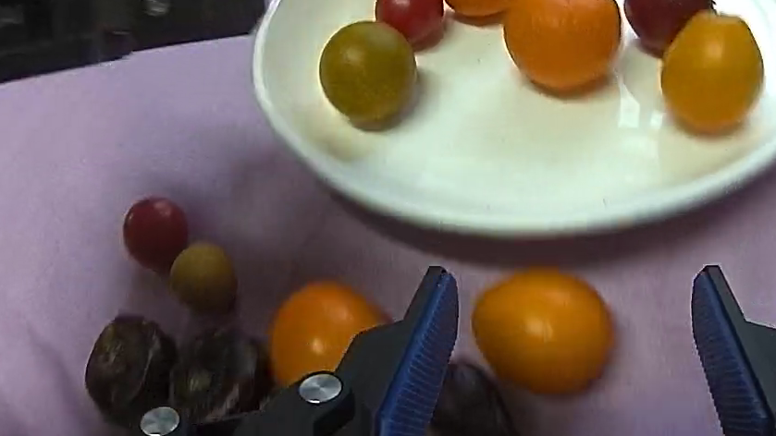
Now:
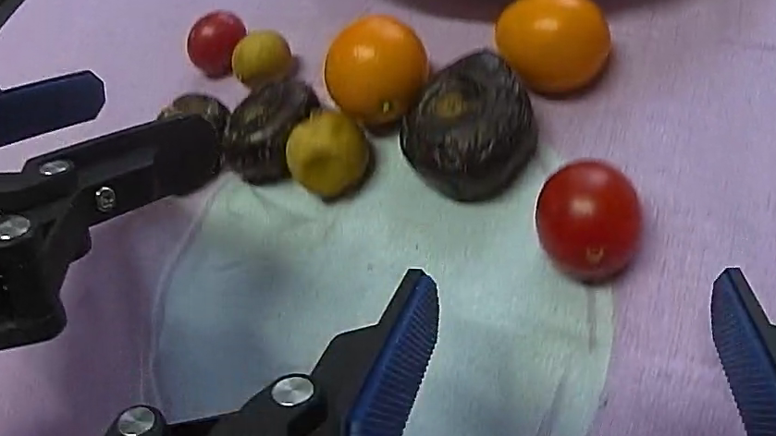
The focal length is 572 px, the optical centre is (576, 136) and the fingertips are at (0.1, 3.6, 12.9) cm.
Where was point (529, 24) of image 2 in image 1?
[516, 326]
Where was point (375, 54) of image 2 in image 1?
[325, 349]
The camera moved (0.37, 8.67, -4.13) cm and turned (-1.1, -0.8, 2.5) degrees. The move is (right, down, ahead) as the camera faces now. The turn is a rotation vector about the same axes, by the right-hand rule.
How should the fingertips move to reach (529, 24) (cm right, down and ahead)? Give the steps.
In image 1: (516, 326)
Lens distortion: small
With the camera's turn undone = (516, 326) rotated by (1.1, 0.8, -2.5) degrees = (532, 316)
Disparity in y = 316 - 24 = 292 px
Pixels from centre = 316 - 136 = 180 px
Depth = (focal length * move down - pixels from centre * move ahead) / disparity = (572 * 8.67 - 180 * (-4.13)) / 292 = (4959.24 - (-743.4)) / 292 = 5702.64 / 292 = 19.5 cm
Right of the camera = (x - centre x) * depth / focal length = (529 - 576) * 19.5 / 572 = -1.6 cm
Down from the camera = (y - centre y) * depth / focal length = (24 - 136) * 19.5 / 572 = -3.8 cm
Offset = (right, down, depth) - fingertips = (-1.6, -3.8, 19.5) - (0.1, 3.6, 12.9) = (-1.7, -7.4, 6.6) cm
Between the fingers? no
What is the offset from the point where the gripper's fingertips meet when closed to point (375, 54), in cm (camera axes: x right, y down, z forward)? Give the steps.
In image 1: (325, 349)
Lens distortion: too large to triangulate
Depth ~ 17.9 cm
Right of the camera ~ -6.7 cm
Down from the camera ~ -2.7 cm
Offset = (right, down, depth) - fingertips = (-6.7, -2.7, 17.9) - (0.1, 3.6, 12.9) = (-6.8, -6.3, 5.0) cm
Between the fingers? no
